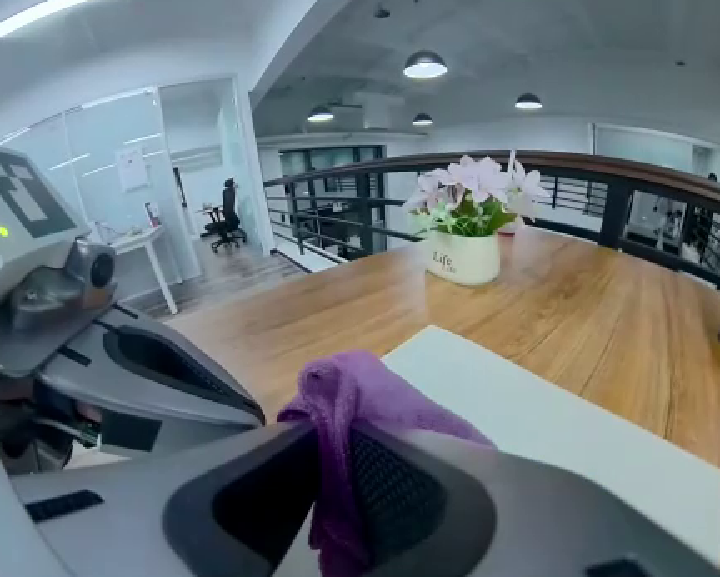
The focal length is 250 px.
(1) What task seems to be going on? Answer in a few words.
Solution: Handling or folding a purple towel
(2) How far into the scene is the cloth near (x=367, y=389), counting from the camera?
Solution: About 11.0cm
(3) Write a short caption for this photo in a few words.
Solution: Robot gripper above a wooden office table
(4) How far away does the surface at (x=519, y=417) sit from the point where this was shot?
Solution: About 12.2cm
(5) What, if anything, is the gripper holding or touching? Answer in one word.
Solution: Cloth
